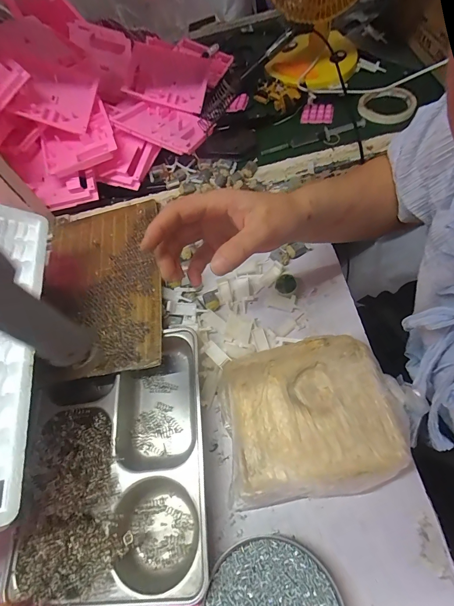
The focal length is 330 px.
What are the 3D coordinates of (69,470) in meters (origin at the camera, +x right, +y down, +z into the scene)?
(-0.175, 0.187, 0.365)

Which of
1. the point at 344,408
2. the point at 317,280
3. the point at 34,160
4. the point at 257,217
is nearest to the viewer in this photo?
the point at 257,217

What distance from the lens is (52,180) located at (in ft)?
1.869

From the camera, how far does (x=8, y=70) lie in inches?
20.33

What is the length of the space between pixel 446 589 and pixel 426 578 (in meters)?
0.017

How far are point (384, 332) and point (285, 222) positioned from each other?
31.3 cm

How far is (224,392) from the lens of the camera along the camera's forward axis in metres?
0.398

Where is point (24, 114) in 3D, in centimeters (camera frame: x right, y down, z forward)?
(-34.8, -32.3, 56.1)

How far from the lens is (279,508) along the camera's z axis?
14.16 inches

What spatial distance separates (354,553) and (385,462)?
0.315 ft

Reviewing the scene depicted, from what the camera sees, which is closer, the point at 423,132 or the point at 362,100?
the point at 423,132

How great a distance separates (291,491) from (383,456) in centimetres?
10.3

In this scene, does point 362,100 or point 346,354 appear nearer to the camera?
point 346,354

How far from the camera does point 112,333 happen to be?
0.443 meters

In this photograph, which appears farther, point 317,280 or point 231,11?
point 231,11

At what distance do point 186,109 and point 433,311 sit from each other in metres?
0.605

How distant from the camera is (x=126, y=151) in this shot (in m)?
0.597

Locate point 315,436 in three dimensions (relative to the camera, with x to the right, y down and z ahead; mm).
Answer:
(98, 149, 363)

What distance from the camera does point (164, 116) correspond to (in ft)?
2.125

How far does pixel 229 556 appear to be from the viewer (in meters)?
0.333

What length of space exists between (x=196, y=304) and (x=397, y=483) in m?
0.325

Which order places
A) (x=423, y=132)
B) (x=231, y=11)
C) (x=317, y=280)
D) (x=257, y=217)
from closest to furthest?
(x=257, y=217) < (x=423, y=132) < (x=317, y=280) < (x=231, y=11)

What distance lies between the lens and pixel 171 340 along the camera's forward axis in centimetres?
45.4
